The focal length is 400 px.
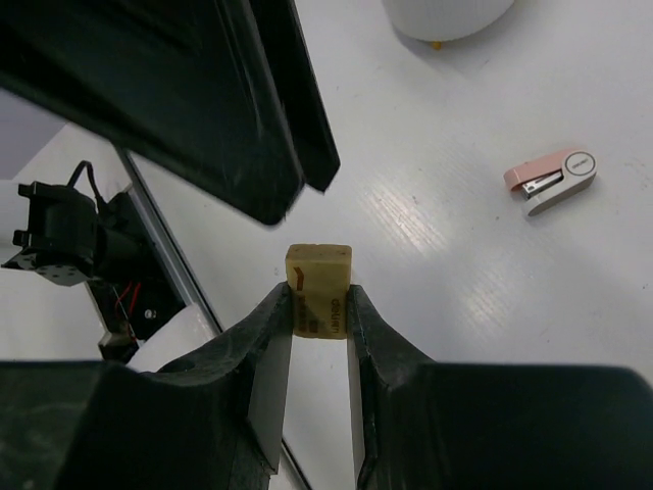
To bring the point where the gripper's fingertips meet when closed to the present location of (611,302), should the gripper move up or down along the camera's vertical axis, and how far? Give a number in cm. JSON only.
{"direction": "down", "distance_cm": 2.8}

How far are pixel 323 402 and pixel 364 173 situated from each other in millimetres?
227

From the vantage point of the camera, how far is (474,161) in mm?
375

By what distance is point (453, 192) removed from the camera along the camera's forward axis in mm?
375

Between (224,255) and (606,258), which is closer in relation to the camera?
(606,258)

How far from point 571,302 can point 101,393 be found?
0.352 m

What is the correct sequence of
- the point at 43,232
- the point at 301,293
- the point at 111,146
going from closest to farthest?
the point at 301,293
the point at 43,232
the point at 111,146

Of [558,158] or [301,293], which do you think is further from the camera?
[558,158]

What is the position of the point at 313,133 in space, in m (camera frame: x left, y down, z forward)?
(0.007, -0.035, 0.130)

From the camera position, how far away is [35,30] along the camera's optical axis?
75mm

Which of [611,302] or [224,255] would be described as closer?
[611,302]

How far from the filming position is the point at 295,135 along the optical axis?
130 millimetres

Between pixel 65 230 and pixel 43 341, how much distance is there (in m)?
0.250

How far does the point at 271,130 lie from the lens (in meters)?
0.079

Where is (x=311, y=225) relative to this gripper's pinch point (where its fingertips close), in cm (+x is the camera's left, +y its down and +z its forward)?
(1.9, -3.7, 27.2)

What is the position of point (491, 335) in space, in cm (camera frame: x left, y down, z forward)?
(-12.9, 7.7, 33.1)

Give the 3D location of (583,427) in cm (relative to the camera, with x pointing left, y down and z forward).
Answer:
(-1.9, 1.4, 3.1)

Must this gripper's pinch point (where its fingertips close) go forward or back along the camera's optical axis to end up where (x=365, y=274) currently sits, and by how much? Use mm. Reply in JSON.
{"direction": "forward", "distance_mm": 236}

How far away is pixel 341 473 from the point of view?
1.137ft

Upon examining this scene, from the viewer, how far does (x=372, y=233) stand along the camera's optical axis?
394 mm

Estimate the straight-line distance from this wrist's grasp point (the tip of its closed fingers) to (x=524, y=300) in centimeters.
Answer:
24.4

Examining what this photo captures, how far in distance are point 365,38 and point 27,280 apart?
57.1 centimetres

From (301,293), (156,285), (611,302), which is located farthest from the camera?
(156,285)

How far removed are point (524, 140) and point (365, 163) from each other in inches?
5.97

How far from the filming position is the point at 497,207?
1.168 ft

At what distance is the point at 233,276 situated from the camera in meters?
0.441

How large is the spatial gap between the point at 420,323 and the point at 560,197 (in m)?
0.156
